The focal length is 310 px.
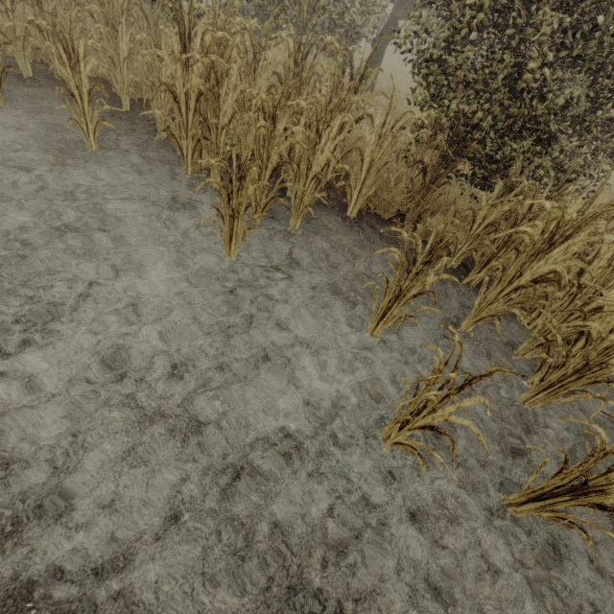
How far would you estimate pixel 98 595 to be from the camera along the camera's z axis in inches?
58.3

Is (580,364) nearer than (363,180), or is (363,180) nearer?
(580,364)

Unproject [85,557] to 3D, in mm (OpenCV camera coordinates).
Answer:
(-1119, 1270, 1554)

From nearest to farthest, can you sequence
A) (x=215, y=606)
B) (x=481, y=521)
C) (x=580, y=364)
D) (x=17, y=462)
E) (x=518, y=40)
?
(x=215, y=606)
(x=17, y=462)
(x=481, y=521)
(x=580, y=364)
(x=518, y=40)

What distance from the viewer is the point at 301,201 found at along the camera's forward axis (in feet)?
12.3

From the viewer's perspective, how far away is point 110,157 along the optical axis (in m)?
3.99

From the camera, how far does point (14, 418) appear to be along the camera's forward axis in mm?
1858

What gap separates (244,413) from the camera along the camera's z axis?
7.41 feet

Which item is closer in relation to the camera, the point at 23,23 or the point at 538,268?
the point at 538,268

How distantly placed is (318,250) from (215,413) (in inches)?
93.5

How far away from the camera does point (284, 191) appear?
15.2 feet

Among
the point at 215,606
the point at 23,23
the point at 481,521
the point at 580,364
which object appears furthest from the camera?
the point at 23,23

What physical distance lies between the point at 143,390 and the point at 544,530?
311cm

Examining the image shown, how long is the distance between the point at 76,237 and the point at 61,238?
111 millimetres

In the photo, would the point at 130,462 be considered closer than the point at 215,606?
No

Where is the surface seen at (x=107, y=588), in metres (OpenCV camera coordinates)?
(-0.98, 1.38, 1.50)

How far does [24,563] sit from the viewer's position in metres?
1.48

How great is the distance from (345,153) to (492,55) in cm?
215

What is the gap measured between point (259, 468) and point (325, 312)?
5.30 ft

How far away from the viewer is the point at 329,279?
355 centimetres

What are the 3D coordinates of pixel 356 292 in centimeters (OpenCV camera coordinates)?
(57, -17, 353)

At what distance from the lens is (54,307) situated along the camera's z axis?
94.7 inches

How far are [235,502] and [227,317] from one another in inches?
57.8
